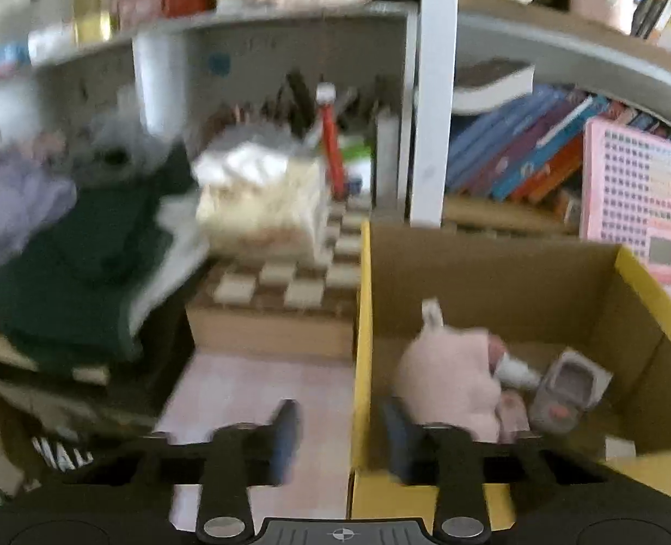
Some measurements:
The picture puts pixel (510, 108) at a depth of 509 millimetres.
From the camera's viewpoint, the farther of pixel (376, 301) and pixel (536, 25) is pixel (536, 25).
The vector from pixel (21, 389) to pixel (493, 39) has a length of 872 millimetres.
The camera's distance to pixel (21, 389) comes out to 341 millimetres.
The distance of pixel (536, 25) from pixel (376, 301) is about 472 millimetres.
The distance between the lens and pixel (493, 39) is 604 millimetres.
